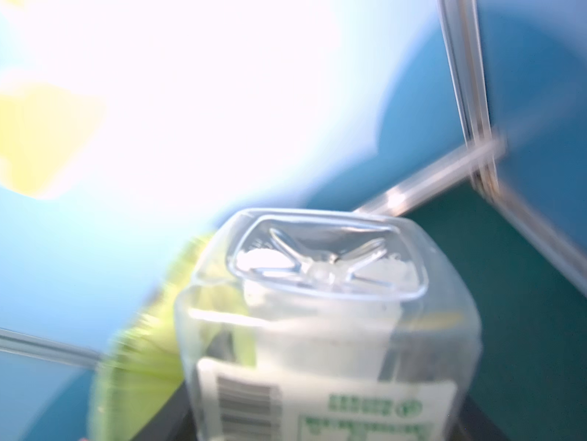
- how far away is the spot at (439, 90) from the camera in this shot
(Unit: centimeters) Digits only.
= 38.6
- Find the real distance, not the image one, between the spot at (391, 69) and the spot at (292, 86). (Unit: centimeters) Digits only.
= 15.6
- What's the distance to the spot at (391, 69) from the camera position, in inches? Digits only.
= 14.2
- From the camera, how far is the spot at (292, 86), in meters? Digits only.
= 0.369
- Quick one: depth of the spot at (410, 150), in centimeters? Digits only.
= 45.8
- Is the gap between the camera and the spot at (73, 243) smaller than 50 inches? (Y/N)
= Y
